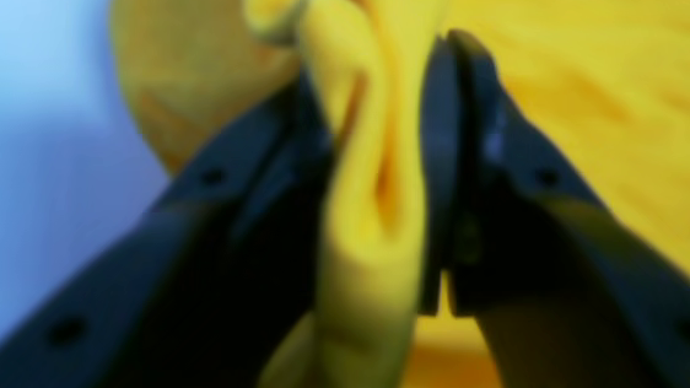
Given point (458, 344) and point (668, 341), return the one closer to the camera. Answer in a sentence.
Of point (458, 344) and point (668, 341), the camera is closer to point (668, 341).
Which sits in front relative to the camera, point (49, 23) or point (468, 355)? Answer in a sentence.
Of point (49, 23) and point (468, 355), the lower depth value goes to point (468, 355).
Is point (50, 190) out past 56 cm from the camera?
No.
How far does the camera sit from point (54, 270) (cm)? Roughly is fine. Answer in a sentence.
Point (54, 270) lies at roughly 23 cm from the camera.
Point (104, 240) is how far from the camera (cm)? Roughly is fine. Answer in a sentence.
From the viewpoint of this photo, point (104, 240) is 22 cm away.
Distance, point (668, 341) to point (458, 344) (cm)? Roughly is fine. Answer in a sentence.
The actual distance between point (668, 341) and point (458, 344) is close to 13 cm.
Find the real distance, not the image one, between point (54, 270) and point (49, 23). Answer in cm. Roughly is fine. Answer in a sentence.
A straight line from point (54, 270) to point (49, 23) would be 9 cm long.
Distance, point (468, 355) to point (104, 240) (cm)? Roughly is fine. Answer in a sentence.
distance from point (468, 355) to point (104, 240) is roughly 12 cm
